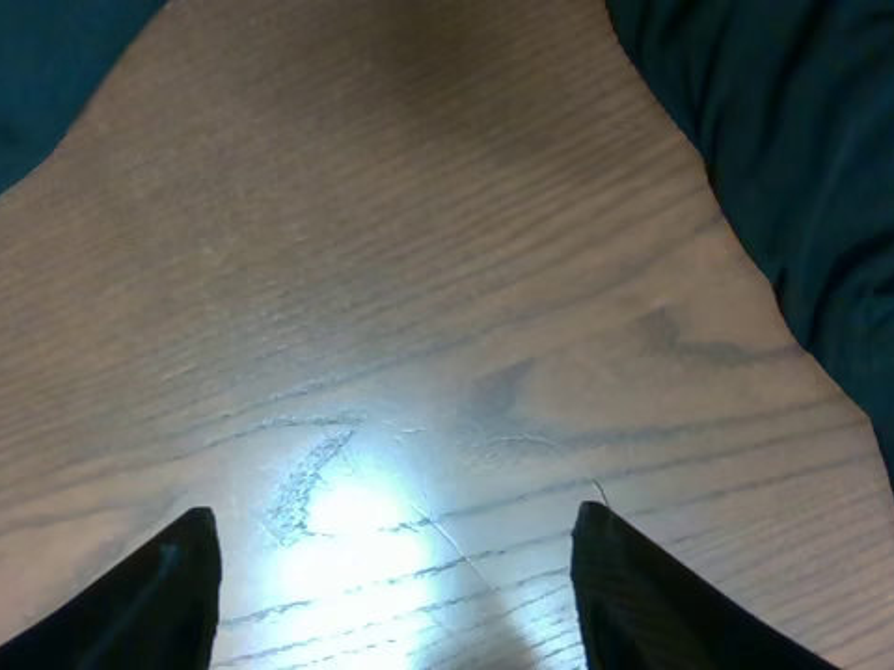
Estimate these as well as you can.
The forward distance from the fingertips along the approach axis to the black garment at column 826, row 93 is 16.5 cm.
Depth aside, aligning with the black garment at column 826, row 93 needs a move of 15.8 cm right and 6.0 cm up.
